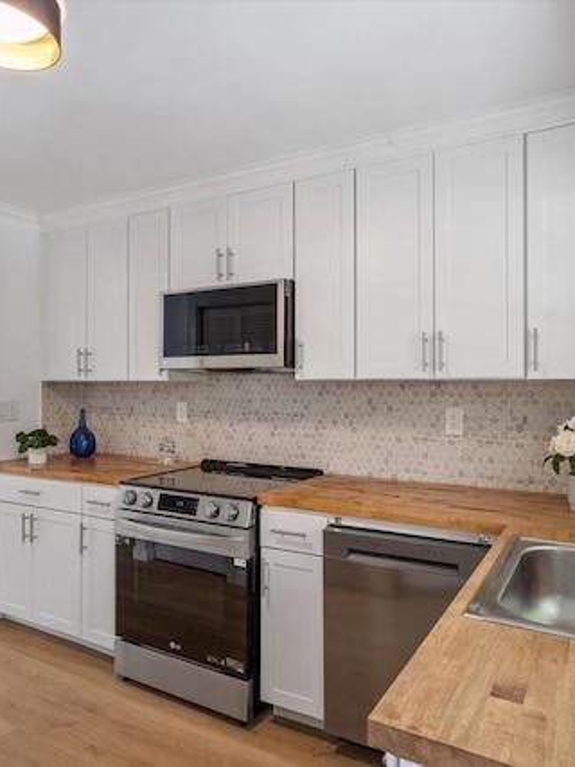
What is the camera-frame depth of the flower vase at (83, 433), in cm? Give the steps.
Edges: (85, 409), (77, 458)
Actual size parallel to the image plane ≈ 31.0 cm
Apparent size = √((85 - 77)² + (458 - 409)²) = 50 px
Focal length ≈ 560 px
Depth = focal length · actual size / apparent size = 560 · 31.0 / 50 = 347.2 cm
